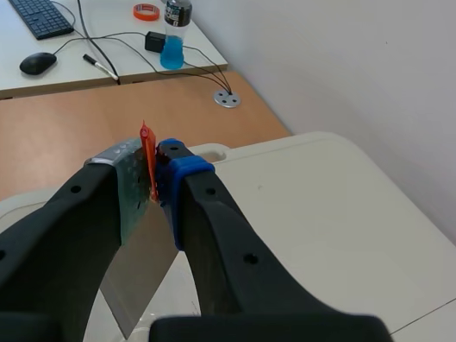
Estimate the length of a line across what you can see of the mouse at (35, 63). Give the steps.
Real span ≈ 9.1 cm
Edge pixels: (23, 72), (51, 53)
Apparent span = √((51 - 23)² + (72 - 53)²) = 34 px
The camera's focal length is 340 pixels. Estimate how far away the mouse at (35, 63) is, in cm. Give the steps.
Distance = focal length · real span / apparent span = 340 · 9.1 / 34 = 91.0 cm
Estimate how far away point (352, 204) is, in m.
0.439
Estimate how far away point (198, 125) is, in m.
0.822
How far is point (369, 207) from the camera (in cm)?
43.7
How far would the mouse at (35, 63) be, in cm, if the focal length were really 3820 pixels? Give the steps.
Distance = focal length · real span / apparent span = 3820 · 9.1 / 34 = 1022.4 cm
